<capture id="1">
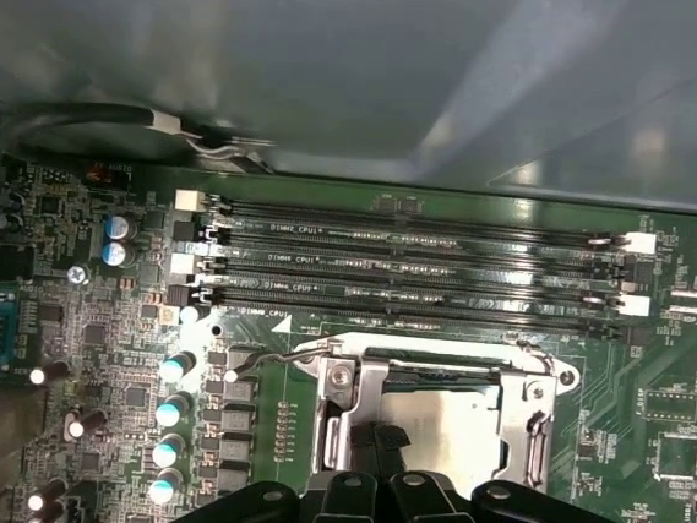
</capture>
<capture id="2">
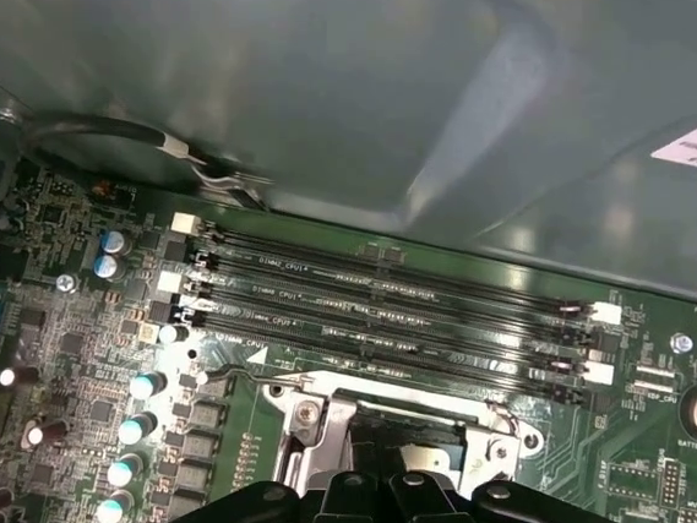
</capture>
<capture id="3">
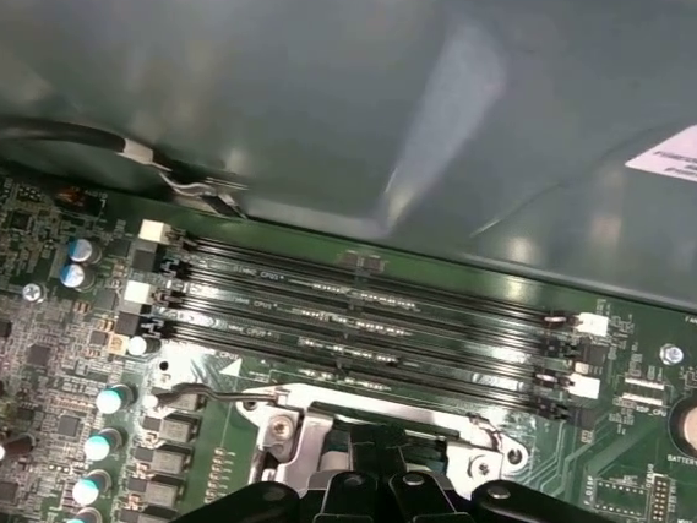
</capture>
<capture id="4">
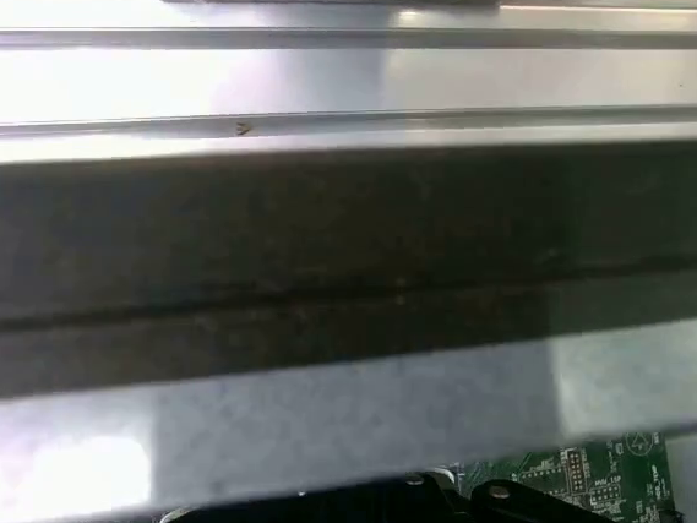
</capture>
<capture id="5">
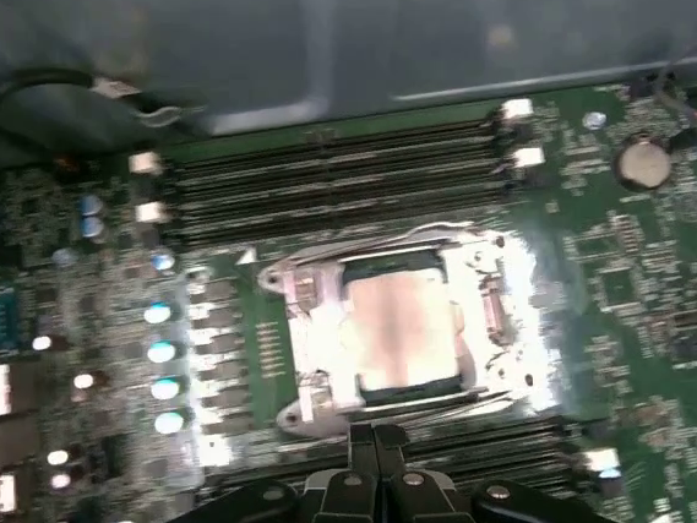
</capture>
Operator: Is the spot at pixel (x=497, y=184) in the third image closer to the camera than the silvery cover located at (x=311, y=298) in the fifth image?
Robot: Yes.
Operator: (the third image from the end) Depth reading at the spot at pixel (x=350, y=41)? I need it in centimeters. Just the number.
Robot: 6.7
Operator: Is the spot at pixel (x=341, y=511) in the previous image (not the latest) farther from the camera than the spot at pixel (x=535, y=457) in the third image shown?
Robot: No.
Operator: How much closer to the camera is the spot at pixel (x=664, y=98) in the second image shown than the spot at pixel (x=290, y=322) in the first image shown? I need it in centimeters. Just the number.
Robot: 10.4
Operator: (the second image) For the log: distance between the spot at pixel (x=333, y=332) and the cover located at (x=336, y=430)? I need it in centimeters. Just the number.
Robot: 3.4
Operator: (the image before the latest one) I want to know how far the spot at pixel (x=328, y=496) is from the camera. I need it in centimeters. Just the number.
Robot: 10.4
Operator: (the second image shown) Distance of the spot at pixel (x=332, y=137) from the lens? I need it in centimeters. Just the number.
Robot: 11.7
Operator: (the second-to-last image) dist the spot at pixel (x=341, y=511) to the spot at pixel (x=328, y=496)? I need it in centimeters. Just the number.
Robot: 0.6
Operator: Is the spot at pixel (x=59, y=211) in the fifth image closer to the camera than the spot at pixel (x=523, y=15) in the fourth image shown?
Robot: Yes.
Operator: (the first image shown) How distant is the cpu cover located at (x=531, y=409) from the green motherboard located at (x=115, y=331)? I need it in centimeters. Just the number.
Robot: 14.9
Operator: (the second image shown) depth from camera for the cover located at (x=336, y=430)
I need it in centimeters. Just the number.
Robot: 16.7
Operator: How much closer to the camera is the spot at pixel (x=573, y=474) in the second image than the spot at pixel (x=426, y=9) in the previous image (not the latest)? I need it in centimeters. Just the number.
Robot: 4.5
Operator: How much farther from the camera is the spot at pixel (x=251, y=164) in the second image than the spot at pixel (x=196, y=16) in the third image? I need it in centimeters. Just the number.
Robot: 8.1
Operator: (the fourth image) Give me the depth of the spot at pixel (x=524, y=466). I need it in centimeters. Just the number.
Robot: 18.5
